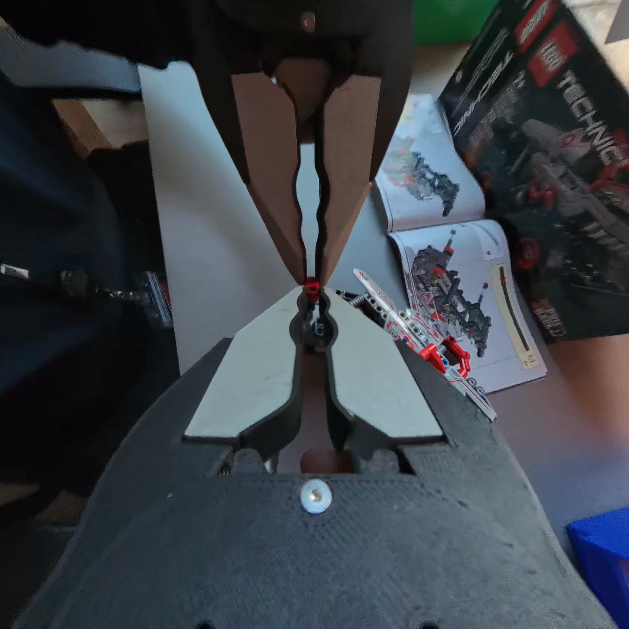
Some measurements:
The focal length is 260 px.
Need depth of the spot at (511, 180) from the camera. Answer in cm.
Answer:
28.1 cm
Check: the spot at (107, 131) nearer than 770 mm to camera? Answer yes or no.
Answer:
no
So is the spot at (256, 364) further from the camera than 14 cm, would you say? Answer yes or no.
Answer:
no
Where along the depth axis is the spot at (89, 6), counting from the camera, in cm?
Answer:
19.7 cm
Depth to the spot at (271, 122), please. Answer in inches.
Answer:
4.6 in
